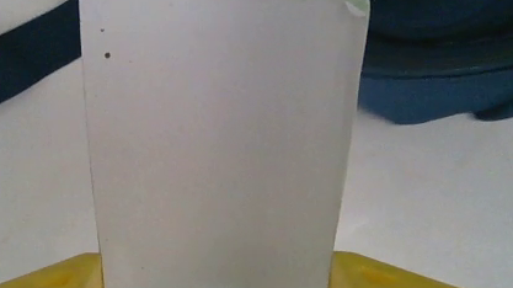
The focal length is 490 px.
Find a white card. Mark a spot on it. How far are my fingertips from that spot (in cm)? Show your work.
Where the fingertips would meet: pixel (216, 279), depth ≈ 9.4 cm
White card: pixel (220, 174), depth ≈ 8.4 cm
Ahead = object depth − fingertip depth = 8.4 − 9.4 = -1.0 cm
Right of the fingertips ≈ 0.1 cm
Down from the fingertips ≈ -2.2 cm
Straight-line distance = √(ahead² + right² + down²) = √((-1.0)² + 0.1² + (-2.2)²) = 2.4 cm
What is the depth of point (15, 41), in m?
0.20
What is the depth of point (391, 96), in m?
0.21
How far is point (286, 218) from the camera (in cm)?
8.6
